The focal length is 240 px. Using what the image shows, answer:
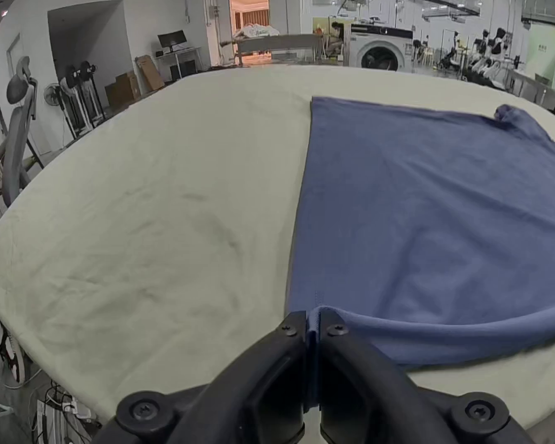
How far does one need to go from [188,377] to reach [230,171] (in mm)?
196

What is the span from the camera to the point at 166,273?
16.3 centimetres

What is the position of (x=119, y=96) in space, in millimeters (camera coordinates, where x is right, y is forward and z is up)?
(-3558, 3976, 2609)

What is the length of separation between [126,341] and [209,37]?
7041 mm

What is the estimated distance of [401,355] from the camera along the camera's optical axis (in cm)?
11.9

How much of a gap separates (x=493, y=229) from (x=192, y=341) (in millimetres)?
270

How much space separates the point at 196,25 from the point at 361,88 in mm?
6670

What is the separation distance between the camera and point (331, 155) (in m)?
0.254

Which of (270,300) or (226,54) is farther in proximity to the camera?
(226,54)

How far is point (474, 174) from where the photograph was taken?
0.214 metres

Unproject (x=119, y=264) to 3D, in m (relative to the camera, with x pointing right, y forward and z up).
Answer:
(-0.133, 0.169, -0.036)

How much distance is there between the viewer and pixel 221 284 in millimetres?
155

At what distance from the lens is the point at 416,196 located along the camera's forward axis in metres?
0.194

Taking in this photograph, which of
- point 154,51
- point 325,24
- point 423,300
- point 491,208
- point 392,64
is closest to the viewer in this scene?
point 423,300

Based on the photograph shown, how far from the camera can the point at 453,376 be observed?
0.106m

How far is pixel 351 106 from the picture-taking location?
367mm

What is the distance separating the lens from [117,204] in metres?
0.225

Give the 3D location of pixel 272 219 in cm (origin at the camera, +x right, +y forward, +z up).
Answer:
(-0.4, 19.2, 0.2)

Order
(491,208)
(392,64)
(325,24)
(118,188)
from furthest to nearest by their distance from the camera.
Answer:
(325,24), (392,64), (118,188), (491,208)

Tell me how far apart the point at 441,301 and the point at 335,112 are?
32.0cm

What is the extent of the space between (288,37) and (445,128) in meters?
1.892

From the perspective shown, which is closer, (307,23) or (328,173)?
(328,173)
